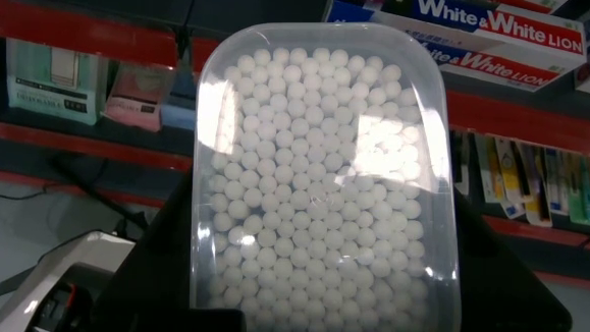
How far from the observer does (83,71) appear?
639mm

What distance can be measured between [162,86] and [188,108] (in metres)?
0.075

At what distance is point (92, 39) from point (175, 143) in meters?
0.402

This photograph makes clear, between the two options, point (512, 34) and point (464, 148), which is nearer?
point (512, 34)

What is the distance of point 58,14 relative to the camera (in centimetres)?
29.9

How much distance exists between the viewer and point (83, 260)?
956 mm

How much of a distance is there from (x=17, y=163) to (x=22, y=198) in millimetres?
147

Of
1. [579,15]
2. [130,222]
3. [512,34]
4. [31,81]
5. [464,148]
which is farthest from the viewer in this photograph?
[130,222]

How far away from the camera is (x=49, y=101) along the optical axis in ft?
2.156

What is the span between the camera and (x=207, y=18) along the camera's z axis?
314 millimetres

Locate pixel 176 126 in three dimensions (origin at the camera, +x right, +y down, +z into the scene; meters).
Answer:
(-0.256, -0.084, 0.708)

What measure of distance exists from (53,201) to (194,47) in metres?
1.099

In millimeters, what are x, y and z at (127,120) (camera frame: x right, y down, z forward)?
(-351, -95, 684)

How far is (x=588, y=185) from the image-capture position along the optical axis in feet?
2.599

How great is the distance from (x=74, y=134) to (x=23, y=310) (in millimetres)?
561

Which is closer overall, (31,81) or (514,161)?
(31,81)

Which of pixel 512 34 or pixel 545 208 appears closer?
pixel 512 34

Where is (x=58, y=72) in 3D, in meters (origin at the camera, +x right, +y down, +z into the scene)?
(-0.469, -0.185, 0.638)

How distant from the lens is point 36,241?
3.550 ft

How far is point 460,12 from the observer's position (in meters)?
0.283

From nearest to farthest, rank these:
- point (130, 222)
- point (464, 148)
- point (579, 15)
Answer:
point (579, 15)
point (464, 148)
point (130, 222)

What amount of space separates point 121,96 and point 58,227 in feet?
2.276

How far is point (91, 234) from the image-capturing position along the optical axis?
1.019 m
